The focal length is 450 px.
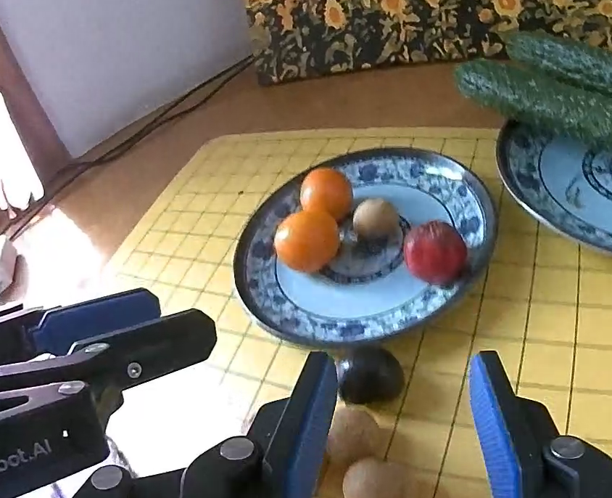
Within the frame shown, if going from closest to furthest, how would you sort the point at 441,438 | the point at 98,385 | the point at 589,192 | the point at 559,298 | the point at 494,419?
the point at 494,419
the point at 98,385
the point at 441,438
the point at 559,298
the point at 589,192

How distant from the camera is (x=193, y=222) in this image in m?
0.329

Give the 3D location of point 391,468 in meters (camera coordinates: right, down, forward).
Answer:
(0.027, 0.078, 0.143)

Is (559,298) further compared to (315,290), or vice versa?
(315,290)

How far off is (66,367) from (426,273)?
15.4 cm

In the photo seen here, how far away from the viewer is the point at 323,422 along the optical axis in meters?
0.099

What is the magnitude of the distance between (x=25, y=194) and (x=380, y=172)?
478mm

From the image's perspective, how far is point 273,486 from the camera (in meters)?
0.074

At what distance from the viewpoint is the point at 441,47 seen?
1.268 ft

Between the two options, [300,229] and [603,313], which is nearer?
[603,313]

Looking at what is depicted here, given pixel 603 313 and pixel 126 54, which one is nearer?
pixel 603 313

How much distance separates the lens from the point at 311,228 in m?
0.229

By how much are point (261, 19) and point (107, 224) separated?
0.264 meters

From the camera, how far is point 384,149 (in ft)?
0.931

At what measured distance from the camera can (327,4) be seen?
40.9 cm

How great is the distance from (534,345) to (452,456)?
6.2 centimetres

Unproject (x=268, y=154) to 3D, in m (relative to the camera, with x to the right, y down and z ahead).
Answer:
(-0.032, -0.077, 0.363)

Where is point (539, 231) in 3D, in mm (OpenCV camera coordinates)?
(124, -10, 215)

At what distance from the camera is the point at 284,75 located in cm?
46.4

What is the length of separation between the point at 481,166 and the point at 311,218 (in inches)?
4.67

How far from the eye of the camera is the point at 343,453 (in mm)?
157

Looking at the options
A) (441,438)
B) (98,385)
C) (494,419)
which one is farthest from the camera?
(441,438)

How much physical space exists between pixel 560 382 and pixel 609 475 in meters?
0.115
